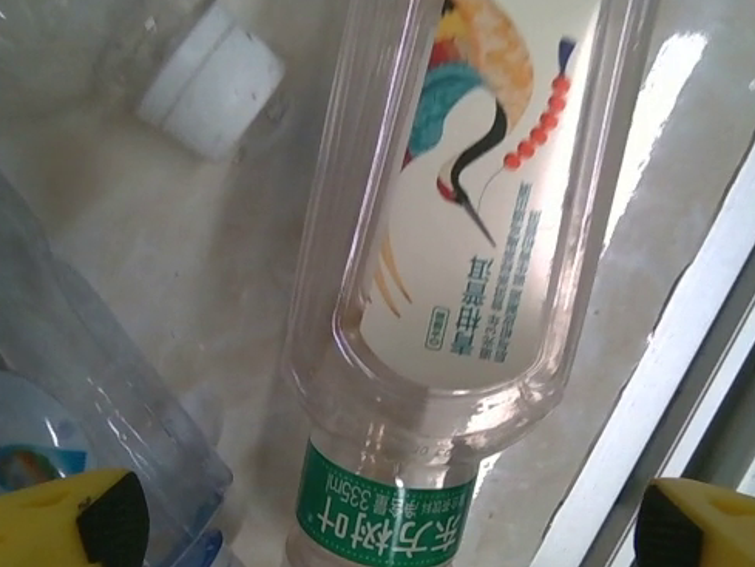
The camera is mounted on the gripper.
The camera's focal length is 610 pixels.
1. Should the end effector go left or right so it's aligned with the bottle at [42, 5]?
For alignment with the bottle at [42, 5], the direction of travel is left.
2. Approach-axis distance from fingertips to the bottle at [42, 5], please. In cm, please. Round it.
Measured along the approach axis, the fingertips are short of the bottle at [42, 5] by 10 centimetres.
